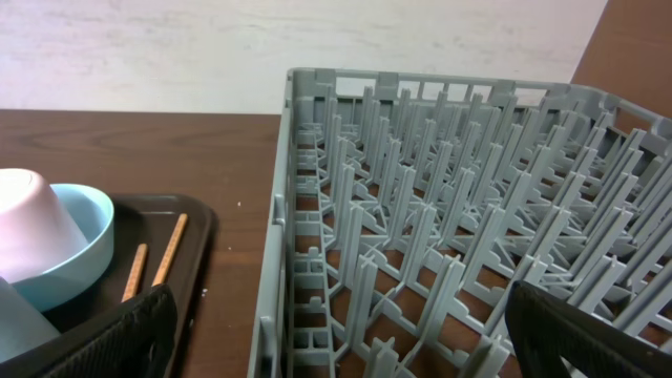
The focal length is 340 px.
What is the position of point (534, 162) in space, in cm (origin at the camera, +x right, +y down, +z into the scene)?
(21.6, -2.7, 36.3)

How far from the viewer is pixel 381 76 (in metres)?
0.499

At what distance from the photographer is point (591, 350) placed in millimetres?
63

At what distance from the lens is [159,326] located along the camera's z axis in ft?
0.290

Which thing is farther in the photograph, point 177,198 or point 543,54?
point 543,54

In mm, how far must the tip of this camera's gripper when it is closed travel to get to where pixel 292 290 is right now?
174

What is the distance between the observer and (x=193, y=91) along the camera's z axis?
554 mm

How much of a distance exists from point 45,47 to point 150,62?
0.142 m

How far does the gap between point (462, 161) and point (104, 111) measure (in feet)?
1.823

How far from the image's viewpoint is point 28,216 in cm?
23.0

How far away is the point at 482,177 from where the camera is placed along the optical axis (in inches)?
14.44

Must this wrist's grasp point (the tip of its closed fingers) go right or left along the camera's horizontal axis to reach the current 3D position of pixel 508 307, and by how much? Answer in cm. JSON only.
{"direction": "right", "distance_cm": 4.9}

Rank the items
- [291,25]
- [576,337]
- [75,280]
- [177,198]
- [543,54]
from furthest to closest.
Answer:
[543,54], [291,25], [177,198], [75,280], [576,337]

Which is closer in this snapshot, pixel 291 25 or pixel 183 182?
pixel 183 182

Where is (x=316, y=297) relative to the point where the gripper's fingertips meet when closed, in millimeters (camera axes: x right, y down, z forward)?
(-12, 51, 169)

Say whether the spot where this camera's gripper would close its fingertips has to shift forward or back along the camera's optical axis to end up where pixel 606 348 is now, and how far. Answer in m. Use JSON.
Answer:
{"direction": "back", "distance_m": 0.035}

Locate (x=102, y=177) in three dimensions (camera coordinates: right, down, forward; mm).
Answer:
(-273, -11, 400)

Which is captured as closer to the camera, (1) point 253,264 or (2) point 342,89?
(1) point 253,264

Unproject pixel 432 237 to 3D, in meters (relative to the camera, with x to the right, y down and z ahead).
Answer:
(0.098, 0.050, 0.336)

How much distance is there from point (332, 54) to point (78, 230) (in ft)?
1.380

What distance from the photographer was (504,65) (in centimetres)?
58.9

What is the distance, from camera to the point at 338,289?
0.912ft

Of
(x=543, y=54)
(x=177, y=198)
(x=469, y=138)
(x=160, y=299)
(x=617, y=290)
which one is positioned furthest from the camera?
(x=543, y=54)

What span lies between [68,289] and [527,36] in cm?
69.3

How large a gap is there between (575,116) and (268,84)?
491 mm

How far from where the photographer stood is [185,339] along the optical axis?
0.246 m

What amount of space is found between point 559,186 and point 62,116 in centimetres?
72.8
